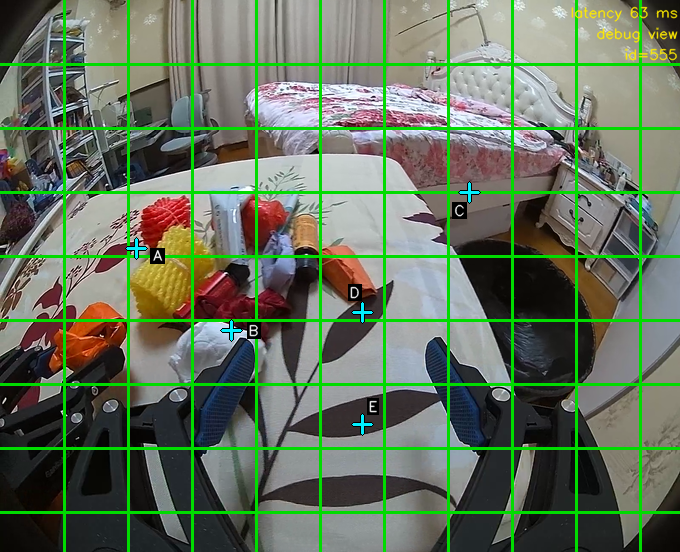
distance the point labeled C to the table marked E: 1.090 metres.
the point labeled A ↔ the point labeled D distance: 0.270 metres.
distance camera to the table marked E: 0.132 metres.
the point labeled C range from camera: 0.979 metres.
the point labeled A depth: 0.241 metres.
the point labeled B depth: 0.132 metres.
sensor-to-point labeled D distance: 0.190 metres.
